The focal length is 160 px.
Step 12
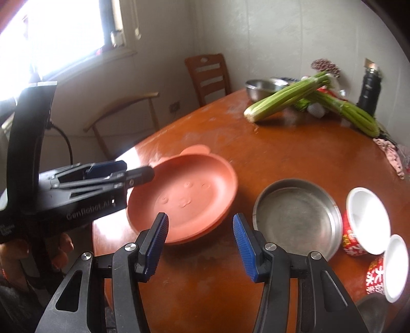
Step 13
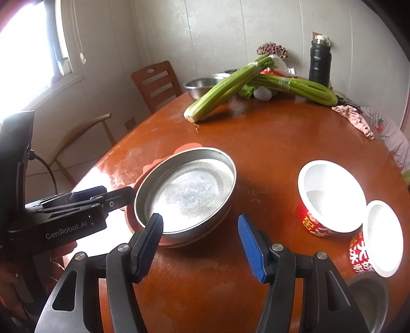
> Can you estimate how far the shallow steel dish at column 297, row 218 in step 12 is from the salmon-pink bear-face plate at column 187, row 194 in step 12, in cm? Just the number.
16.7
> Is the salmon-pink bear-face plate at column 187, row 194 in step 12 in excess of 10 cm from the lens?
yes
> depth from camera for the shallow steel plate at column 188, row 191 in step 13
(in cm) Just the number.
20.8
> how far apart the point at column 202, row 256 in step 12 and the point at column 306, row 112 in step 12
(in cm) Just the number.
54.2
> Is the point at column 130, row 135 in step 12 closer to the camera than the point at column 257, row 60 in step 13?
no
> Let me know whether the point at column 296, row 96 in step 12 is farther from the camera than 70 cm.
no
